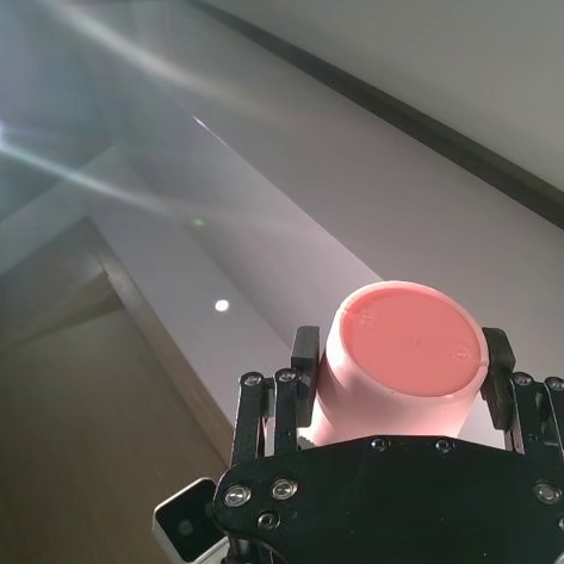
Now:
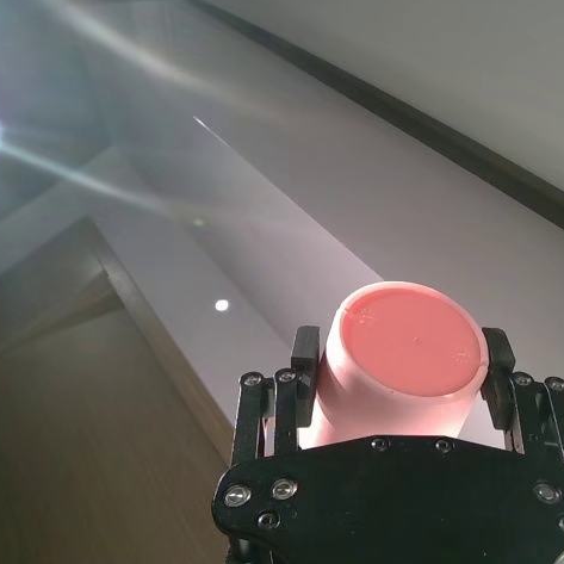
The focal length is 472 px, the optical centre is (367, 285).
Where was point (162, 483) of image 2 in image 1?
[162, 483]
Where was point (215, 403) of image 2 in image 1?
[214, 403]
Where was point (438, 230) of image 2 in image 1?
[437, 230]
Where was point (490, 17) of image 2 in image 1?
[489, 17]
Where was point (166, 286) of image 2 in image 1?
[166, 286]
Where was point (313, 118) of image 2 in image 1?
[312, 118]
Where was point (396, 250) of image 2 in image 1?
[395, 251]
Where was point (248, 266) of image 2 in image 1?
[248, 266]
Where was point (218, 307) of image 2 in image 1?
[218, 307]
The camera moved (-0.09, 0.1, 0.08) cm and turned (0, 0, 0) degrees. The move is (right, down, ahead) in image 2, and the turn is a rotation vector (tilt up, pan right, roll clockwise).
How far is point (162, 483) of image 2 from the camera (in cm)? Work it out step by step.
Same point in image 1: (162, 483)
Lens distortion: small
With the camera's turn undone = (162, 483) rotated by (0, 0, 0) degrees = (162, 483)
Shift in x = 162 − 162 = 0 px, too small to triangulate
Depth by eye ≈ 113.8 cm
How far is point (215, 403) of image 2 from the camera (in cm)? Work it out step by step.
Same point in image 1: (214, 403)
Lens distortion: small
With the camera's turn undone = (214, 403) rotated by (0, 0, 0) degrees = (214, 403)
Shift in x = 214 − 215 = -1 px, too small to triangulate
Depth by eye ≈ 124.1 cm
